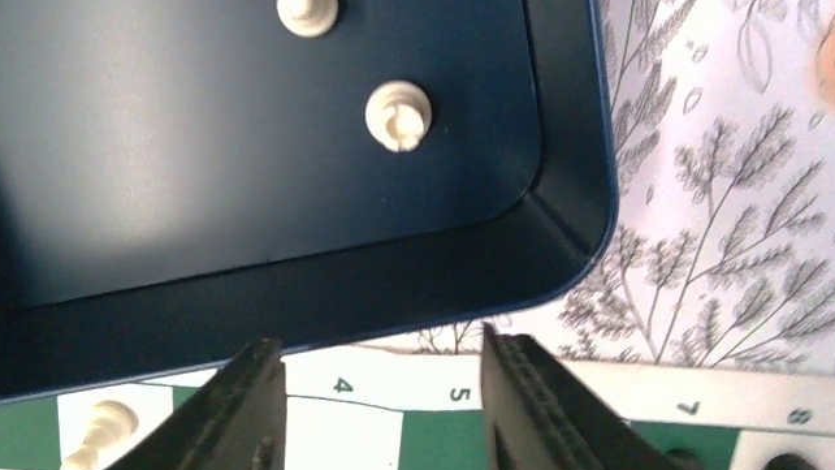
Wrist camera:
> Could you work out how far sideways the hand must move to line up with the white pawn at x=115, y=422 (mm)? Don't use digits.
left by ninety millimetres
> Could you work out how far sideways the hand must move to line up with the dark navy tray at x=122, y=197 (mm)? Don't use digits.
left by eighty millimetres
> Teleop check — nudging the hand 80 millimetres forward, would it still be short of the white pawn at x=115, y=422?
no
